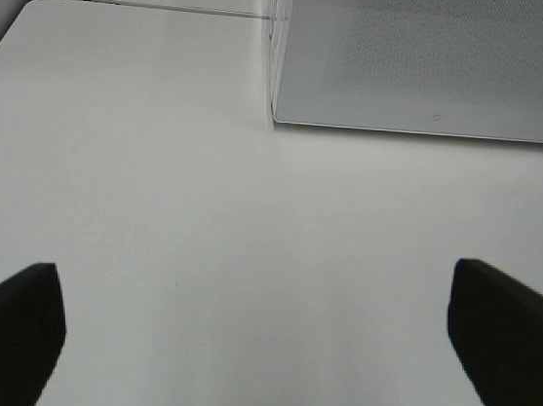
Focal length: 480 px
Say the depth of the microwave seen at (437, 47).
Approximately 16.3 inches

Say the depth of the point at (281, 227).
Approximately 16.9 inches

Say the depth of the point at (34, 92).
Approximately 20.2 inches

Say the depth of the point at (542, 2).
Approximately 14.9 inches

